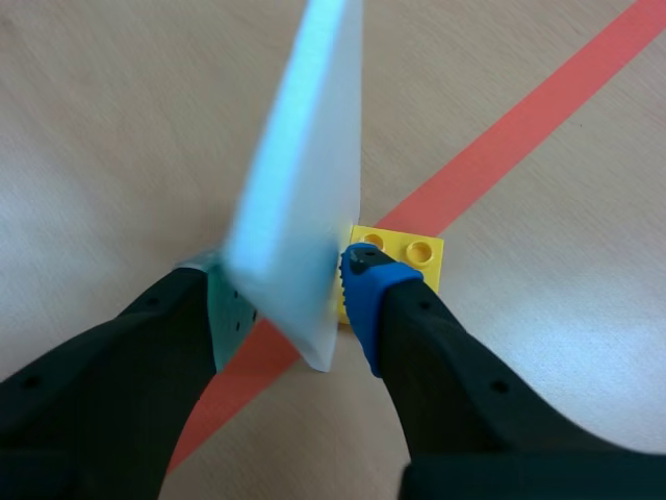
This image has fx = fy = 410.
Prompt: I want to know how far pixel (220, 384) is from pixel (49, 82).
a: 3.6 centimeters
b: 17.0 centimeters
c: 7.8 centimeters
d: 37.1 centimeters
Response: b: 17.0 centimeters

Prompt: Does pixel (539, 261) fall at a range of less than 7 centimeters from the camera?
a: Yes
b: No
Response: b: No

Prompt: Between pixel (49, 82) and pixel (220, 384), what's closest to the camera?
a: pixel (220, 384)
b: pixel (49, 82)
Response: a: pixel (220, 384)

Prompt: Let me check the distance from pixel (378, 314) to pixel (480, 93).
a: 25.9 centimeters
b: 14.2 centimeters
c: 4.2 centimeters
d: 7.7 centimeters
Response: b: 14.2 centimeters

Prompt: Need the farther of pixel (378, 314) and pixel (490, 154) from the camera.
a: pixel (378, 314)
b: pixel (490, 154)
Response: b: pixel (490, 154)

